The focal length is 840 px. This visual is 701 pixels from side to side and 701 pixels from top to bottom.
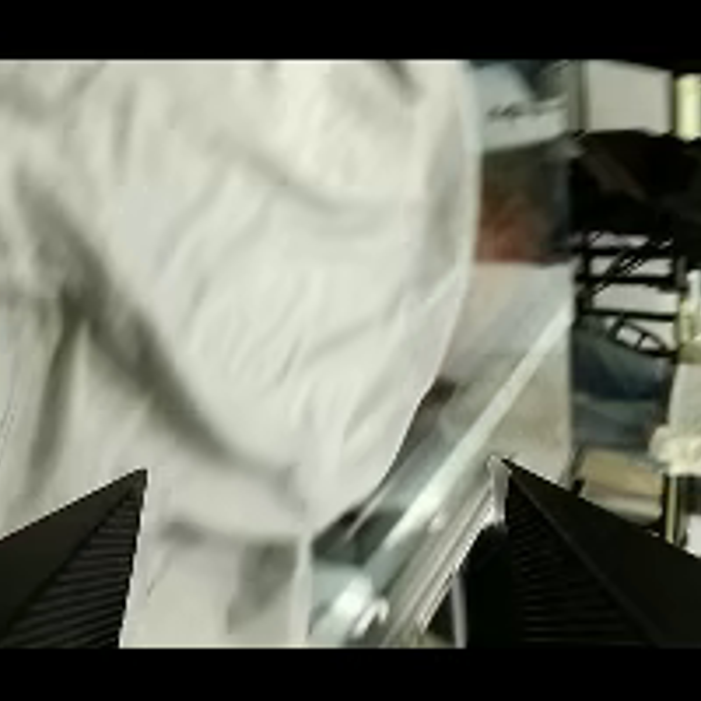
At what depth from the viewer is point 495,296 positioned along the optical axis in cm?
94.8

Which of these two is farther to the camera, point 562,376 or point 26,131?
point 562,376

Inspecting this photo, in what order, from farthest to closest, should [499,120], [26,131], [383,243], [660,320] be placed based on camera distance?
[660,320]
[499,120]
[383,243]
[26,131]

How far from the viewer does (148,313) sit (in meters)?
0.41

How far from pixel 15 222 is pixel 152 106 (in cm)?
10.3

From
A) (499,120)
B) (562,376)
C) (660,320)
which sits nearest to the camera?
(499,120)

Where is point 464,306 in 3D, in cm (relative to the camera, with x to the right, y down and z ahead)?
(11.5, -4.4, 85.6)

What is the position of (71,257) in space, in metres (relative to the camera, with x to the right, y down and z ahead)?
(-0.121, -0.040, 0.361)

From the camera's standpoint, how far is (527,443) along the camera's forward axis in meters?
1.10

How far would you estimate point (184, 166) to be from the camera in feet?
1.40

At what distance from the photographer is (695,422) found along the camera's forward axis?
223.8 centimetres

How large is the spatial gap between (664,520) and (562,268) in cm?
211.6

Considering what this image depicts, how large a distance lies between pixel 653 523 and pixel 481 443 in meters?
2.48

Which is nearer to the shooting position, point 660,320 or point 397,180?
point 397,180

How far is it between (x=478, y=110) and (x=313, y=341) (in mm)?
401

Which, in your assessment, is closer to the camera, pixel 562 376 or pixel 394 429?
pixel 394 429

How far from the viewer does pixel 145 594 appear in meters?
0.41

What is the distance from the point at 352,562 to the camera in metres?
0.65

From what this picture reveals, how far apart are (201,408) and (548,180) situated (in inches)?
30.40

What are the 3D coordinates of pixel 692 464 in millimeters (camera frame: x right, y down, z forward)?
(881, 295, 2203)

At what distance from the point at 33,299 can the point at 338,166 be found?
0.28 m

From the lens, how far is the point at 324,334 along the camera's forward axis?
1.848 feet

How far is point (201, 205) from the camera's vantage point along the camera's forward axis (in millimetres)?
442
